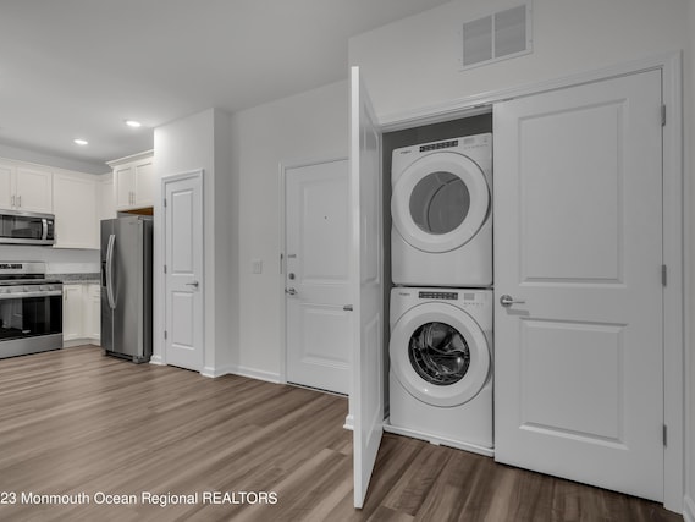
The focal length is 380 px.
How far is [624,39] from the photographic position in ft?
5.49

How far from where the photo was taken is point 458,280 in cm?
214

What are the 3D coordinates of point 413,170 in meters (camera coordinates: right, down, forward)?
(0.40, -0.54, 2.25)

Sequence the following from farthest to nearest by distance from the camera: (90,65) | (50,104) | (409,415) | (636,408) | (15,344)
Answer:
(15,344), (50,104), (90,65), (409,415), (636,408)

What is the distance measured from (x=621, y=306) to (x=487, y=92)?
4.12 ft

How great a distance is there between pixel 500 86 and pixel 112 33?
8.07 feet

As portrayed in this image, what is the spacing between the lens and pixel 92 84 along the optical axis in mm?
3244

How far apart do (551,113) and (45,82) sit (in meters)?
3.81

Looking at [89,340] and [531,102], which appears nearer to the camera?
[531,102]

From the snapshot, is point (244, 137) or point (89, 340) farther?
point (89, 340)

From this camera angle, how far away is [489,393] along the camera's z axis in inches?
80.1

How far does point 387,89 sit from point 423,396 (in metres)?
1.88

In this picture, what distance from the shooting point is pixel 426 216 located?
2333 millimetres

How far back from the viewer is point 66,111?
150 inches

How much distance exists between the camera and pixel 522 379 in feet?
6.26

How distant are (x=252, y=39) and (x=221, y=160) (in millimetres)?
1404

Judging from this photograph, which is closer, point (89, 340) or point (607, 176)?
point (607, 176)

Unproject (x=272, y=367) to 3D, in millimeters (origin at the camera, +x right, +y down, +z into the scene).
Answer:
(-687, 985, 3543)

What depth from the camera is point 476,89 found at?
204 centimetres

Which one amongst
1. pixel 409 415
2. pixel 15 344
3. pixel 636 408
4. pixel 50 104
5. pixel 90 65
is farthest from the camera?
pixel 15 344

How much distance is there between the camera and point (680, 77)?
1.56m

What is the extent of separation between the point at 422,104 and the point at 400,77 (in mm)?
245

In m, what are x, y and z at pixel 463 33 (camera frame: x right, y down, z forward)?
(0.65, -1.27, 2.09)
